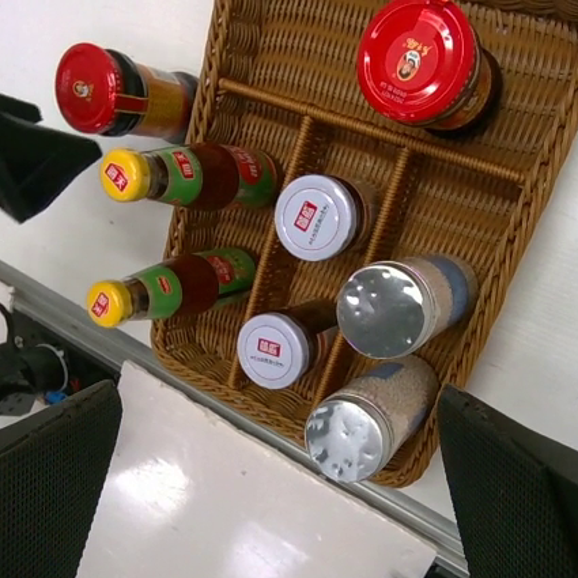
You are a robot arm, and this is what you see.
What's your best estimate of how long the outer jar is?
~11.1 centimetres.
depth of the outer jar
~40.0 centimetres.
What would you say the width of the outer jar is?
~6.0 centimetres.
